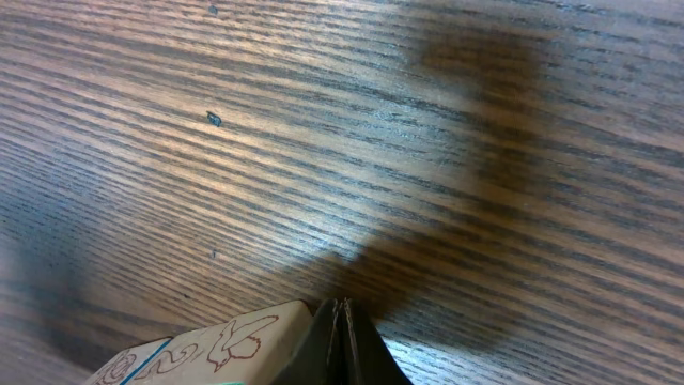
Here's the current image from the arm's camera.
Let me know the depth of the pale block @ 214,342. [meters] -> It's roughly 0.102 metres from the lens.
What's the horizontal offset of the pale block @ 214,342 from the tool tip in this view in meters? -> Roughly 0.037 metres to the left.
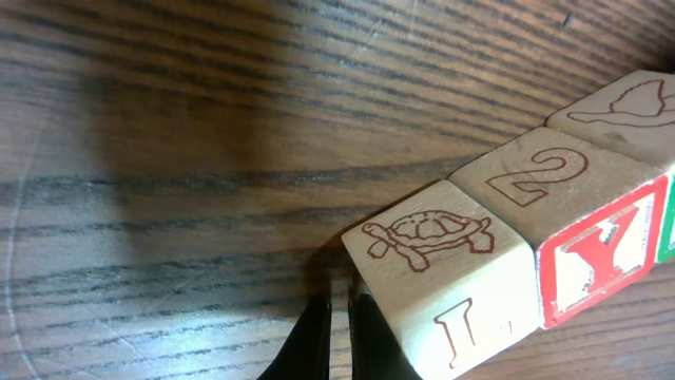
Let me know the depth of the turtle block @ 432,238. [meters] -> It's roughly 0.077 metres from the lens.
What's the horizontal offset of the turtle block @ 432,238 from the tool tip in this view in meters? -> Roughly 0.022 metres to the right.
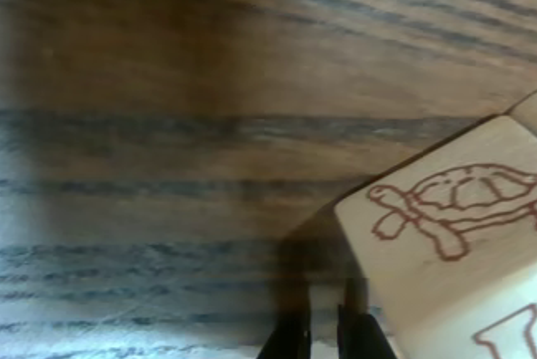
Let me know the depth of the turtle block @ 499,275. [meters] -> It's roughly 0.066 metres from the lens.
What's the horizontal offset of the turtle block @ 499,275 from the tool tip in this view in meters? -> Roughly 0.023 metres to the right.
